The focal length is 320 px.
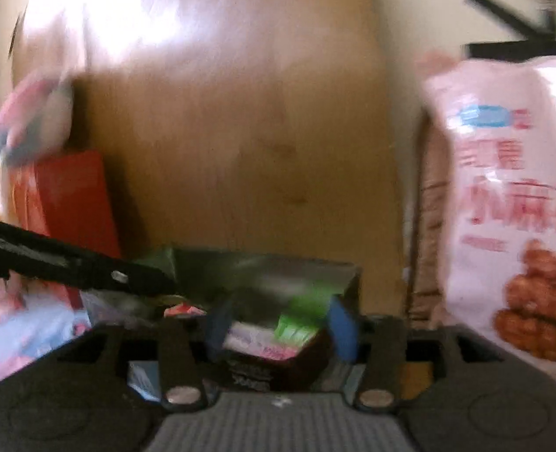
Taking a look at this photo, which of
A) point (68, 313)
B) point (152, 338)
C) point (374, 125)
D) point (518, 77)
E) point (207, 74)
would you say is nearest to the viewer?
point (152, 338)

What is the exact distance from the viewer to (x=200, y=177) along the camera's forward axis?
1.154ft

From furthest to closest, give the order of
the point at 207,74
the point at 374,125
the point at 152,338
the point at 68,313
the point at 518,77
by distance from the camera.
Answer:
the point at 68,313 → the point at 207,74 → the point at 374,125 → the point at 518,77 → the point at 152,338

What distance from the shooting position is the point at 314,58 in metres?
0.246

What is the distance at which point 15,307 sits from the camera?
35.7cm

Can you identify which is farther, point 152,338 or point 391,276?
point 391,276

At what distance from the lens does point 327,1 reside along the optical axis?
0.730ft

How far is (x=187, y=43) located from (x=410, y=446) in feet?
1.190

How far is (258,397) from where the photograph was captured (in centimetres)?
5.8

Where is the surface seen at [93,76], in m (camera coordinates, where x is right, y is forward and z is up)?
(-0.270, 0.384, 0.218)

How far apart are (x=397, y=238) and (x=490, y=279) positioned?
11.8 centimetres

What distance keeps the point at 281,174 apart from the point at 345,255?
102mm

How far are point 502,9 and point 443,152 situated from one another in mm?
146

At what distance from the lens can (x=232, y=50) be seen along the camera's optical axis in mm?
277

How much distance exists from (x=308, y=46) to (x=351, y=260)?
0.206 metres

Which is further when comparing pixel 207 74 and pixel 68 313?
pixel 68 313

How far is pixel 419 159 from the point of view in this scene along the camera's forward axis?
25.6 centimetres

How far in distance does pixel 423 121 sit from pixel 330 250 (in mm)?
154

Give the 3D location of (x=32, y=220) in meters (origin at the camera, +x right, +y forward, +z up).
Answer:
(-0.325, 0.341, 0.007)

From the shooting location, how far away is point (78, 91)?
1.341 feet

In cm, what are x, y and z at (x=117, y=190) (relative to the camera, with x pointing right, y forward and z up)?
(-23.0, 42.5, 5.0)

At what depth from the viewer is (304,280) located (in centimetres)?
24.6

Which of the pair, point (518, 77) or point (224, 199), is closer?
point (518, 77)
